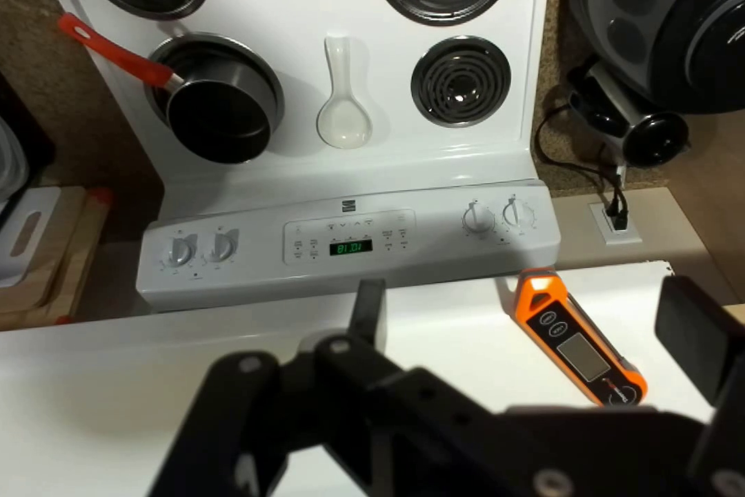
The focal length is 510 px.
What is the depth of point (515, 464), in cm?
7.2
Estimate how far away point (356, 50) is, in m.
0.868
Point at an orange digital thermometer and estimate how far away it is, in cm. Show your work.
Location: (552, 318)
Edge pixels: (552, 360), (595, 325)
Size in the image = √((595 - 552)² + (360 - 325)²) = 55 px
Actual size ≈ 3.9 cm
Depth = focal length · actual size / size in the image = 510 · 3.9 / 55 = 36.2 cm
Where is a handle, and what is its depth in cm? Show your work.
Location: (334, 43)
Edge pixels: (336, 37), (339, 93)
Size in the image = √((339 - 336)² + (93 - 37)²) = 56 px
Actual size ≈ 9.7 cm
Depth = focal length · actual size / size in the image = 510 · 9.7 / 56 = 88.3 cm
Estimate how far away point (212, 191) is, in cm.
100.3
